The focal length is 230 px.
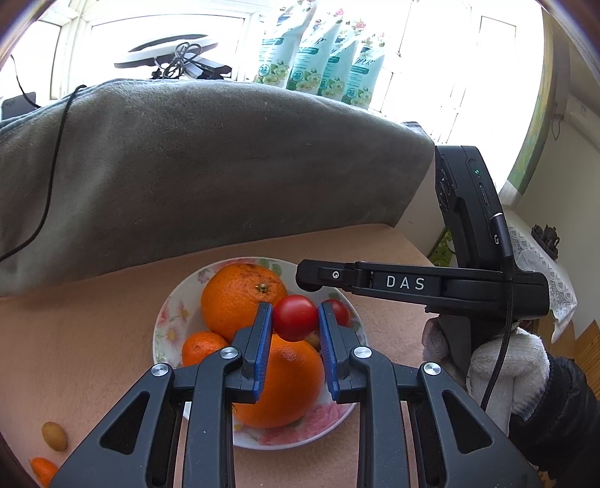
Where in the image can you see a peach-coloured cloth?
(93, 338)

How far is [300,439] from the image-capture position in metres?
0.116

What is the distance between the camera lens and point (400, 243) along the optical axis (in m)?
0.377

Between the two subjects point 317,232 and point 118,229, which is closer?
point 118,229

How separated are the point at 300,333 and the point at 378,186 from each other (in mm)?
282

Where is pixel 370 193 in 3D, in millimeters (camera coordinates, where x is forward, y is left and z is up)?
(326, -112, 84)

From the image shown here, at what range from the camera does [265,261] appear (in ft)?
0.783

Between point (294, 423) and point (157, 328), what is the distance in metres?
0.126

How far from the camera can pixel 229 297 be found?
0.159 meters

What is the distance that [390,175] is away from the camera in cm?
31.4

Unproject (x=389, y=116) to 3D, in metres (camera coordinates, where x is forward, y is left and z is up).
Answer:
(1.168, -0.576, 0.824)

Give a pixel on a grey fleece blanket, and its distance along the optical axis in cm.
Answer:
[209,157], 17.4 cm

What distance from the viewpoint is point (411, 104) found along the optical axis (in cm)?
117.0

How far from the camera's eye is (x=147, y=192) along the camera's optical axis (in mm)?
157

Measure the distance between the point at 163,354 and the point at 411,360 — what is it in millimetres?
240

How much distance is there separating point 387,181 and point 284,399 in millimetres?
318

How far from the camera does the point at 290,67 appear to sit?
0.965 ft

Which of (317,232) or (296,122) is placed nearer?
(296,122)

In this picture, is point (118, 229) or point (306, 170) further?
point (306, 170)
